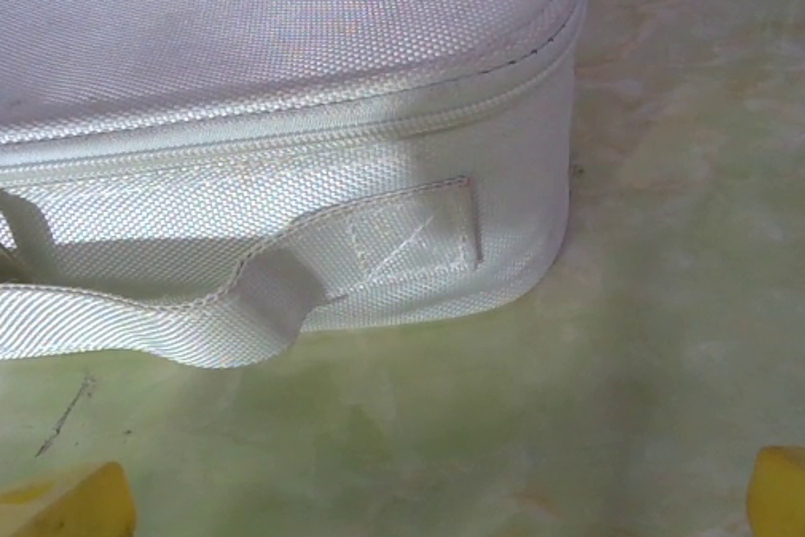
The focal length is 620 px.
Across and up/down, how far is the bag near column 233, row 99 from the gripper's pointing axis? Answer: Left: 0.043 m; up: 0.045 m
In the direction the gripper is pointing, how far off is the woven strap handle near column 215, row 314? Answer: 0.055 m
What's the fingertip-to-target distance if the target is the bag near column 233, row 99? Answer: 0.088 m
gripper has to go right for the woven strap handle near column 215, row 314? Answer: No
